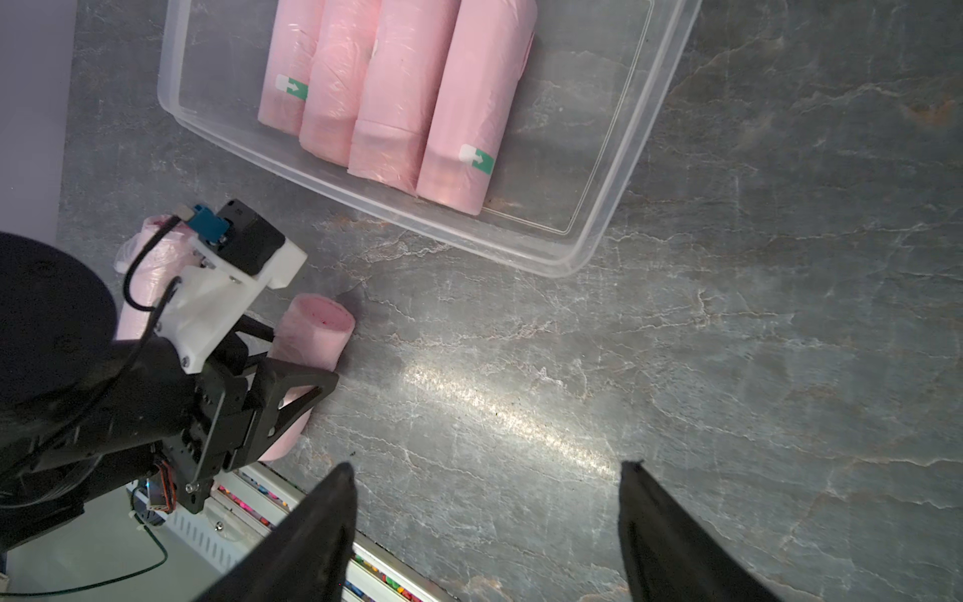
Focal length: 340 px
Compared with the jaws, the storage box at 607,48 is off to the right.
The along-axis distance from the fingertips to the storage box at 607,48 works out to 200 mm.
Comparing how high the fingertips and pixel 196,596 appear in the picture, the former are higher.
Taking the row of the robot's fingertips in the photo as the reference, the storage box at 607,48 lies above it.
